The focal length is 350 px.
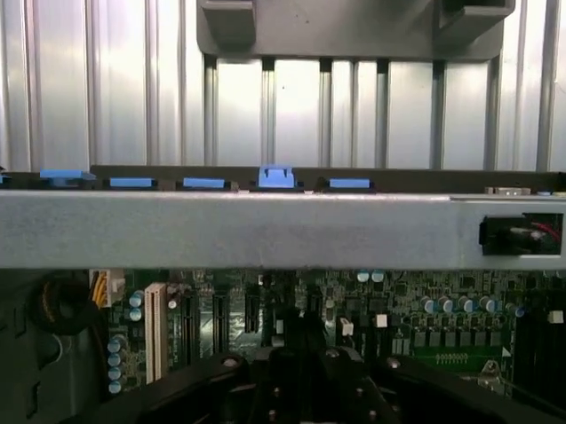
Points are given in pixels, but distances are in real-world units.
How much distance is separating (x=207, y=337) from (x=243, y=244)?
0.175 m

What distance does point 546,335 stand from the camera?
0.756 feet

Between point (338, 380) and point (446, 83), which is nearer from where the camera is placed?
point (338, 380)

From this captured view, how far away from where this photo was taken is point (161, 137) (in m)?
0.239

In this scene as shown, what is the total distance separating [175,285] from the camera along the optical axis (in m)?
0.221

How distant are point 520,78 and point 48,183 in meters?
0.291

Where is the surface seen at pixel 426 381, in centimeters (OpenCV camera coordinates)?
(3.7, 4.4, 8.9)

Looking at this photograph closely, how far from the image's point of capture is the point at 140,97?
23.7 centimetres

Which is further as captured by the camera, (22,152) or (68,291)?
(22,152)

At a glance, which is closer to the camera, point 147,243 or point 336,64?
point 147,243

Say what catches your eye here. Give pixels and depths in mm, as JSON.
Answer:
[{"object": "motherboard", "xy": [391, 310], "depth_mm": 232}]

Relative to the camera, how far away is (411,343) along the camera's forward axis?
0.765ft

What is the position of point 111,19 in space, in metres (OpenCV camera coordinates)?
(-0.115, -0.130, 0.233)

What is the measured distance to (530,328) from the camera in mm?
231

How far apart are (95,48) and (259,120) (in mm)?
120

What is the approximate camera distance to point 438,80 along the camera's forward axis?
24.6 centimetres

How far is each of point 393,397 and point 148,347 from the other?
0.171 meters

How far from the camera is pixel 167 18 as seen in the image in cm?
23.5
